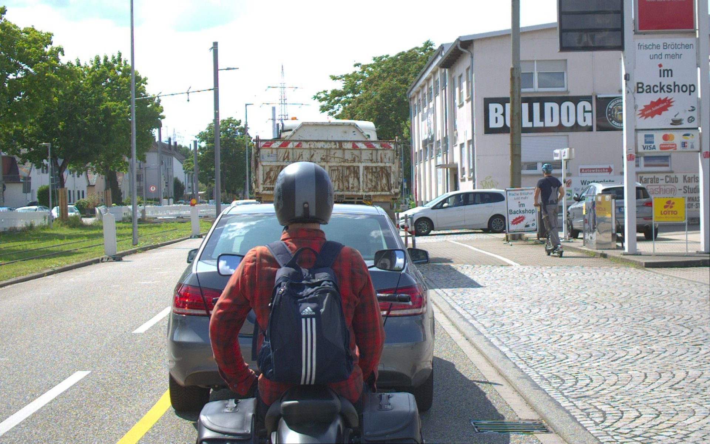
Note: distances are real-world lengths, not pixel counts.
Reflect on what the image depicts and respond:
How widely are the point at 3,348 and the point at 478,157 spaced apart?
1608 inches

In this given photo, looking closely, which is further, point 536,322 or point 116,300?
point 116,300

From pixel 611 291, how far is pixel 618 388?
8.63 metres

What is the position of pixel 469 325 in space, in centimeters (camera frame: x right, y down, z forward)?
(137, 126, 1487)

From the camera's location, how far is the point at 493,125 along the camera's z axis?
49578 millimetres

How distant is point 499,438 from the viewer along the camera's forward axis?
821cm

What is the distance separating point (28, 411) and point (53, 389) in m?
0.96

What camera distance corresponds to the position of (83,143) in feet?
240

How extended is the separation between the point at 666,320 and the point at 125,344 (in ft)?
19.8

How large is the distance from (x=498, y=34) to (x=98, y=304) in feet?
111

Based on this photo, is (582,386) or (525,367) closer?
(582,386)

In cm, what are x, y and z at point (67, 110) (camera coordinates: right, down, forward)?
(-1608, -599, 7138)

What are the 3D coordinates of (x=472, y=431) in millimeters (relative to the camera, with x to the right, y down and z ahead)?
(803, 1423, 8500)

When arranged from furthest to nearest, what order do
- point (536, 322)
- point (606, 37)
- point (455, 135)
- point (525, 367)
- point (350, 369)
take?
point (455, 135) → point (606, 37) → point (536, 322) → point (525, 367) → point (350, 369)

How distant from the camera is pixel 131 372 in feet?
36.4

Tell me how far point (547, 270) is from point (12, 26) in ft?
138

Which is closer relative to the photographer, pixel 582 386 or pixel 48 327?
pixel 582 386

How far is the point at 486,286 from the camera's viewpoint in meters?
20.5

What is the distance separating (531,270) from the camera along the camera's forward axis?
23313mm

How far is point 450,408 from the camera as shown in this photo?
924 centimetres

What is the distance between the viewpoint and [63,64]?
58.8 meters

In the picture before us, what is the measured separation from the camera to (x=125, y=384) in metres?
10.3

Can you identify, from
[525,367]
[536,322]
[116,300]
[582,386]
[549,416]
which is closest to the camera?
[549,416]
